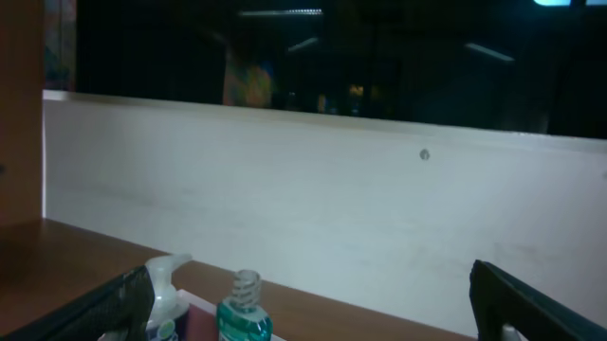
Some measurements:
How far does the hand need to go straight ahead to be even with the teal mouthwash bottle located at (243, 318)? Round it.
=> Approx. 7 inches
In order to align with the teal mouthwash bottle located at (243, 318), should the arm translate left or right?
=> Left
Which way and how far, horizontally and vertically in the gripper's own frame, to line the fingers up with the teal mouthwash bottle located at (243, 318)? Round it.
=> Left 3 inches; down 9 inches
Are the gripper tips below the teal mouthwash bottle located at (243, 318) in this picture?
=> No
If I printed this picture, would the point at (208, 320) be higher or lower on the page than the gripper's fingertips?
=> Lower
